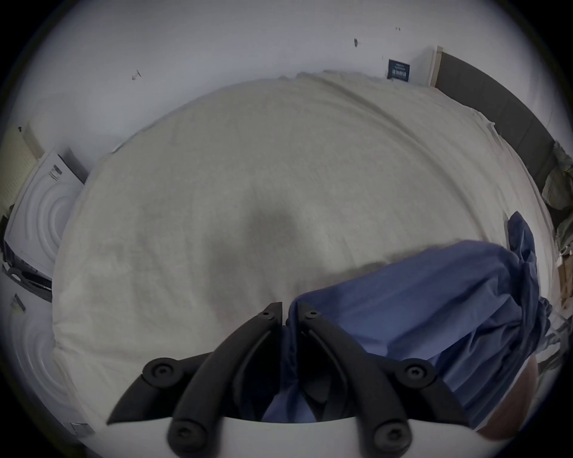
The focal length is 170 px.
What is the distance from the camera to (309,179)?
194mm

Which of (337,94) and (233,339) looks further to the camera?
(337,94)

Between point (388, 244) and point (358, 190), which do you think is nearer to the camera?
point (388, 244)

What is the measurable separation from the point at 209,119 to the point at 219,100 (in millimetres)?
166

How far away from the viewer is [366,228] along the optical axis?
0.158m

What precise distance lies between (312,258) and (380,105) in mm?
417

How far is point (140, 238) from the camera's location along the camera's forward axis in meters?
0.179

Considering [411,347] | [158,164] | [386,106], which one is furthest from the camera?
[386,106]

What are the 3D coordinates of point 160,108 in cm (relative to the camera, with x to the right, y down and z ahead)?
(-57.1, -54.8, 49.5)

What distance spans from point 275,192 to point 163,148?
0.323 m

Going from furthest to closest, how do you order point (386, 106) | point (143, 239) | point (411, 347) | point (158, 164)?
1. point (386, 106)
2. point (158, 164)
3. point (143, 239)
4. point (411, 347)

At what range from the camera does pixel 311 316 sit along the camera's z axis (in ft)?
0.273

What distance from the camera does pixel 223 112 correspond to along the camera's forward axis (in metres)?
0.334

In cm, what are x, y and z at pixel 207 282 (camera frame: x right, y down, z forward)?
(-7.5, 5.1, 14.7)

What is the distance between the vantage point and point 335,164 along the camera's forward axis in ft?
0.665

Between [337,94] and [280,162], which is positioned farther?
[337,94]

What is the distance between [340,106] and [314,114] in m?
0.080

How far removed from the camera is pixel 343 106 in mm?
292

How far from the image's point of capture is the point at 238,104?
0.351m

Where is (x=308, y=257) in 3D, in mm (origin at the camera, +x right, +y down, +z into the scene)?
(20, 26, 151)

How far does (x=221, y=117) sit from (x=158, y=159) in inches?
6.85

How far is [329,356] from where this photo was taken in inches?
2.13

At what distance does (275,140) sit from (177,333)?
0.282 meters
